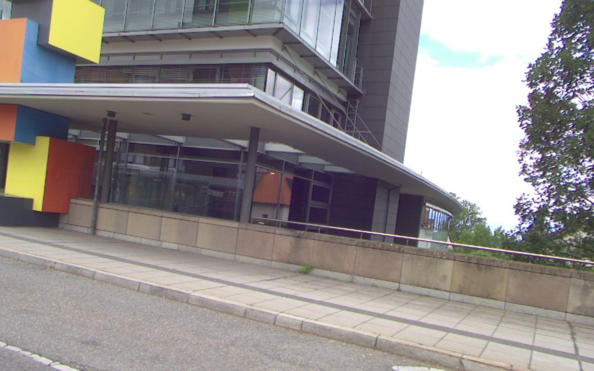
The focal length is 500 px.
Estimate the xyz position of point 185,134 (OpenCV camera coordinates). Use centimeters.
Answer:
(-341, -149, 1545)

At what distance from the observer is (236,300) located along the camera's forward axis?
715 centimetres

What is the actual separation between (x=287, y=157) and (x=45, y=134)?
26.9 ft

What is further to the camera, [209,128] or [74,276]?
[209,128]

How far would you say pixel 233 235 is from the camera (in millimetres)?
12082

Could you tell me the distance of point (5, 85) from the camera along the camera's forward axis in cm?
1355

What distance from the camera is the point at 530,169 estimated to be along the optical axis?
16307mm

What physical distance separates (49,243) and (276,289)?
5468 millimetres

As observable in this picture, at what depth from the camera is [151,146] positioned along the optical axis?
2088 cm

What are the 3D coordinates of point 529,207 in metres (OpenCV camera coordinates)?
(6.69, 0.64, 14.72)

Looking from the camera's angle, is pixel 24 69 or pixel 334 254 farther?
pixel 24 69

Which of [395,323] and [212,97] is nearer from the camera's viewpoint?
[395,323]

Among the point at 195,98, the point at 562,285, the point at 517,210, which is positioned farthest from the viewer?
the point at 517,210

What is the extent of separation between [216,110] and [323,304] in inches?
192

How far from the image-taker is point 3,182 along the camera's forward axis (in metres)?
16.3

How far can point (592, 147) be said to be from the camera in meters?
11.0

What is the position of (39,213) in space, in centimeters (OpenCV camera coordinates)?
(-731, 76, 1406)

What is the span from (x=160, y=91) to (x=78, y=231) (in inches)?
236

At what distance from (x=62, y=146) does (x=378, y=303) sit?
10274 mm

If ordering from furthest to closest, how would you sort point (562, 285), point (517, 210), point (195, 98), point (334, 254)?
point (517, 210) > point (334, 254) > point (195, 98) > point (562, 285)

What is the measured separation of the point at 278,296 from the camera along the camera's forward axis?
7.93m

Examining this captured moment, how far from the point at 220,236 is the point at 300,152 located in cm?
521

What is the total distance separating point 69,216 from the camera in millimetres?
14562
